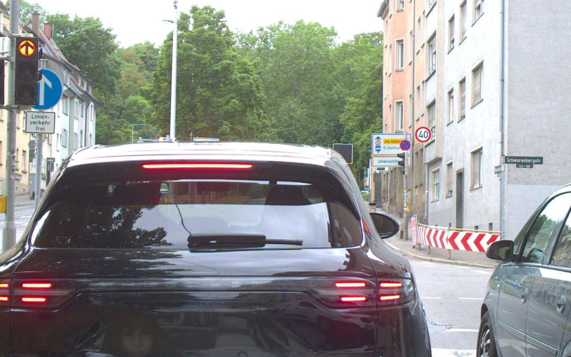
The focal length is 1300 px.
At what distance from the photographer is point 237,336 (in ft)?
15.9

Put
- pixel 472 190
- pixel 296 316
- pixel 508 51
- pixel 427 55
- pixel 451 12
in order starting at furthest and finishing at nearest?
pixel 427 55, pixel 451 12, pixel 472 190, pixel 508 51, pixel 296 316

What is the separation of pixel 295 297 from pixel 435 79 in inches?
2076

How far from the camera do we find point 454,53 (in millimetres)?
50406

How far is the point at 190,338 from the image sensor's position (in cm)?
489

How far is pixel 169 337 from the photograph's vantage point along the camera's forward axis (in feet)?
15.9

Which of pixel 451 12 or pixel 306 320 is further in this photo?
pixel 451 12

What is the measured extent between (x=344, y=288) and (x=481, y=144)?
38673 millimetres

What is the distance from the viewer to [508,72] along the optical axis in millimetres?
38059

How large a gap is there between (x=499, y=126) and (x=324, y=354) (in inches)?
1394

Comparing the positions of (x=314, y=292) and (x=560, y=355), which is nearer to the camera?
(x=314, y=292)

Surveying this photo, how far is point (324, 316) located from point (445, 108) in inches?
1909

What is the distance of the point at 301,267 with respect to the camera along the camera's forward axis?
16.4ft

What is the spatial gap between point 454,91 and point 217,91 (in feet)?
47.5

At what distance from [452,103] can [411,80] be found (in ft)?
47.6

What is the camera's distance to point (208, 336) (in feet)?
15.9

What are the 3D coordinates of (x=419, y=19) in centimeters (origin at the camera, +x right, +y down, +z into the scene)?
(657, -773, 6393)

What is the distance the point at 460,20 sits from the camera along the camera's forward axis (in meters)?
49.2

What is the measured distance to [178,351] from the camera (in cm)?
483

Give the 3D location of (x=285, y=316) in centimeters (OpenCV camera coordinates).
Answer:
(0, 52, 492)

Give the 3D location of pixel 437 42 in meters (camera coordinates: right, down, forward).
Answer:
(6.30, -5.59, 54.20)

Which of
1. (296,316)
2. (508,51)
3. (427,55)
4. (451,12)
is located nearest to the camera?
(296,316)

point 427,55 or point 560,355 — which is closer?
point 560,355
